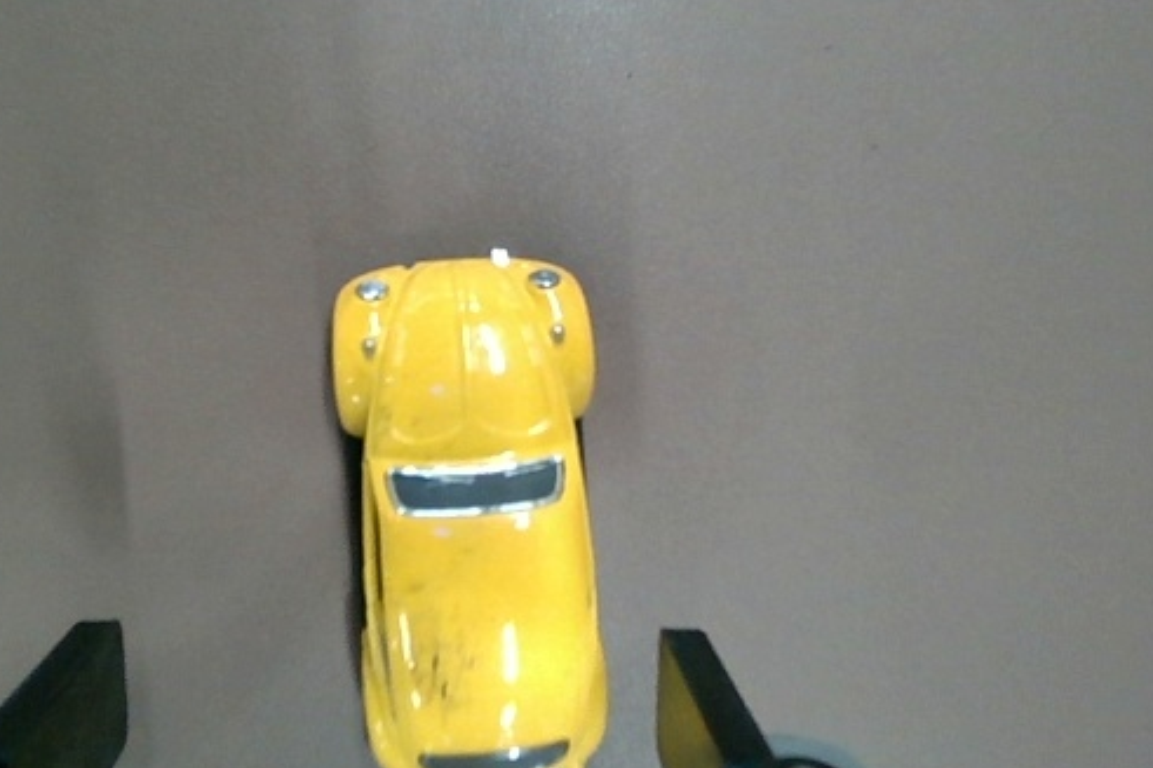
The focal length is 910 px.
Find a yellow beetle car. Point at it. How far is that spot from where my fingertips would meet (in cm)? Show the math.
Where the fingertips would meet: pixel (399, 647), depth ~ 16.4 cm
Yellow beetle car: pixel (461, 358), depth ~ 15.0 cm
Forward = object depth - fingertip depth = 15.0 - 16.4 = -1.4 cm
Right of the fingertips ~ 1.1 cm
Down from the fingertips ~ -5.3 cm
Straight-line distance = sqrt(forward**2 + right**2 + down**2) = sqrt((-1.4)**2 + 1.1**2 + (-5.3)**2) = 5.6 cm
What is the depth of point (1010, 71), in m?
0.186
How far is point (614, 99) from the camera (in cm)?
18.1
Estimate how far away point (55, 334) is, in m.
0.176
